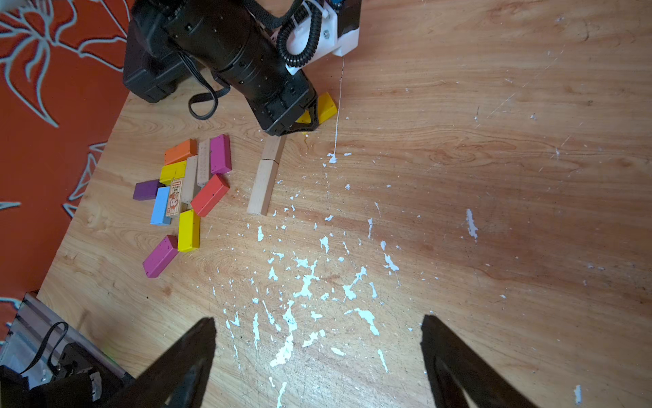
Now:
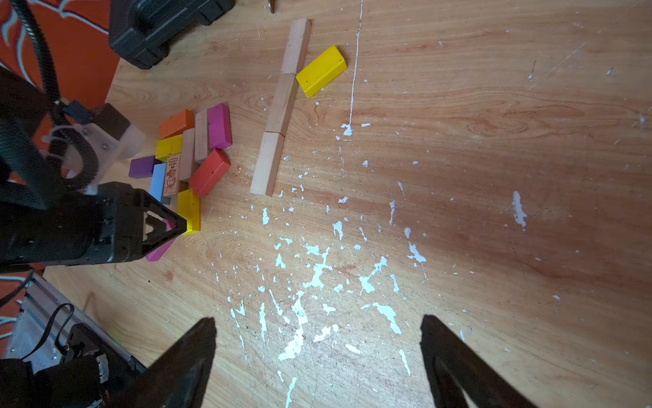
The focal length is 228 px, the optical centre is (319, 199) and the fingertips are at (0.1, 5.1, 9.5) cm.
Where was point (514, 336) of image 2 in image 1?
[472, 331]
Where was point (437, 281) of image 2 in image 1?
[408, 286]
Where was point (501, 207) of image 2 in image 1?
[458, 222]
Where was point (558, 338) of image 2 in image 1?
[506, 331]
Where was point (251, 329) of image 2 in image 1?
[244, 339]
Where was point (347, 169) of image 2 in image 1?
[332, 191]
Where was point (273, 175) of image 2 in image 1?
[267, 197]
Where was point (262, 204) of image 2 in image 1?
[257, 222]
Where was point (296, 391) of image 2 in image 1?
[286, 395]
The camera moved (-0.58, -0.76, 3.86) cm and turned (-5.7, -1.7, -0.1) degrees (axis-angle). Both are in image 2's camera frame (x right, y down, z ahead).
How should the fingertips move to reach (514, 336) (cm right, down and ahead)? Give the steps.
Same point in image 1: (472, 331)
Lens distortion: small
Without the rotation = (472, 331) rotated by (5.7, 1.7, 0.1) degrees = (474, 305)
Parallax in x = 474 − 514 = -40 px
Pixels from centre = 474 − 319 = 155 px
Depth = (focal length × move right − pixels from centre × move ahead) / parallax = (228 × (-0.58) − 155 × 3.86) / (-40) = (-132.24 − 598.3) / (-40) = -730.54 / (-40) = 18.3 cm
Right of the camera ≈ 15.8 cm
Down from the camera ≈ 10.3 cm
Offset = (right, down, depth) − fingertips = (15.8, 10.3, 18.3) − (0.1, 5.1, 9.5) = (15.7, 5.2, 8.8) cm
If I closed now, would that point be between the fingertips? no
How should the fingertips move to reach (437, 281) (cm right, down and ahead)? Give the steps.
Same point in image 1: (408, 286)
Lens distortion: small
Without the rotation = (408, 286) rotated by (5.7, 1.7, 0.1) degrees = (413, 262)
Parallax in x = 413 − 437 = -24 px
Pixels from centre = 413 − 319 = 94 px
Depth = (focal length × move right − pixels from centre × move ahead) / parallax = (228 × (-0.58) − 94 × 3.86) / (-24) = (-132.24 − 362.84) / (-24) = -495.08 / (-24) = 20.6 cm
Right of the camera ≈ 10.7 cm
Down from the camera ≈ 6.9 cm
Offset = (right, down, depth) − fingertips = (10.7, 6.9, 20.6) − (0.1, 5.1, 9.5) = (10.6, 1.8, 11.1) cm
If I closed now, would that point be between the fingertips? no
